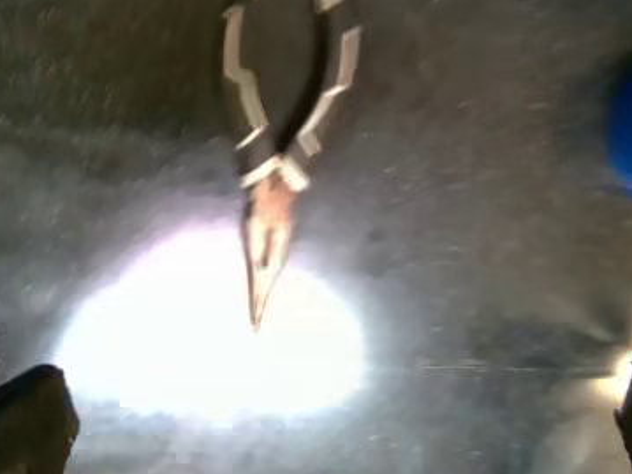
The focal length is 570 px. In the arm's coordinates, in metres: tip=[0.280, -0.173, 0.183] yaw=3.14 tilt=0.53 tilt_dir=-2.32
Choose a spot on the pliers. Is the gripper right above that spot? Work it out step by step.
Pliers: pixel (277, 155)
Spot straight below the gripper: (216, 236)
Offset right in the image ≈ 0.028 m
Offset up in the image ≈ 0.037 m
Image right, in the arm's axes = (cos(yaw), sin(yaw)) = (cos(3.14), sin(3.14)) = (-1.000, 0.002)
Image up, in the arm's axes = (-sin(yaw), cos(yaw)) = (-0.002, -1.000)
Move = offset right × image right + offset up × image up = 0.028 × (-1.000, 0.002) + 0.037 × (-0.002, -1.000) = (-0.028, -0.037) m
Target = tip + move = (0.280, -0.173) + (-0.028, -0.037) = (0.252, -0.210) m
Distance to move = √((-0.028)² + (-0.037)²) = 0.046 m
Lined up (within 0.02 m)? 0.046 ≥ 0.02, so no
